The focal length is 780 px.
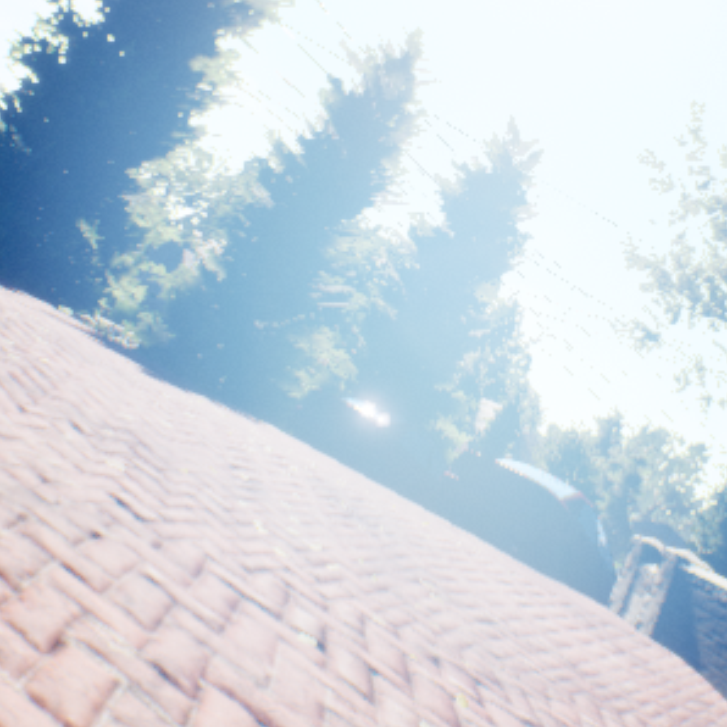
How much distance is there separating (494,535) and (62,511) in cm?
847

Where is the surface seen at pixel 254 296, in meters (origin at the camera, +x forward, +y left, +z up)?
(19.01, 2.39, 1.75)

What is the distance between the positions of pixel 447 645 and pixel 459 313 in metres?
19.1

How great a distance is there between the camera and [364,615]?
411cm

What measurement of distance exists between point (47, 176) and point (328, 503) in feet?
33.7

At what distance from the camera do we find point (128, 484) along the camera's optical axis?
4.16 m

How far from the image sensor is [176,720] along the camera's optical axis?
227 cm

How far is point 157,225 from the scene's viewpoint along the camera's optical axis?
15.1 m

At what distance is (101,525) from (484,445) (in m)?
58.5

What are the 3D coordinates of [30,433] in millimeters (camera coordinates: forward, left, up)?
(4150, 1514, -258)

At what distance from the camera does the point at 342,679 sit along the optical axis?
313cm

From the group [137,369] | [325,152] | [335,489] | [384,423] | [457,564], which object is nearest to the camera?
[457,564]

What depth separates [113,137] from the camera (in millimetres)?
15025

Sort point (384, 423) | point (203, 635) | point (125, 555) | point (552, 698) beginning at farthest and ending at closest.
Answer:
point (384, 423)
point (552, 698)
point (125, 555)
point (203, 635)

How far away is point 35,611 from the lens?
8.09 ft

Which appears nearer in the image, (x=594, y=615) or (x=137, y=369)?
(x=594, y=615)

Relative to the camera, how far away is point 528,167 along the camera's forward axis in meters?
23.8

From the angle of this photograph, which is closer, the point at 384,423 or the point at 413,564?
the point at 413,564

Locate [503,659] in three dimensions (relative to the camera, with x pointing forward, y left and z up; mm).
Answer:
(4645, -820, -1563)

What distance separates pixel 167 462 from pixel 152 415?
4.07ft

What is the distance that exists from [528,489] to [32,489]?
27.8 ft

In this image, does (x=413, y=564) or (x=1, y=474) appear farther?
(x=413, y=564)

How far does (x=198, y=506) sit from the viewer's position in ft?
14.5
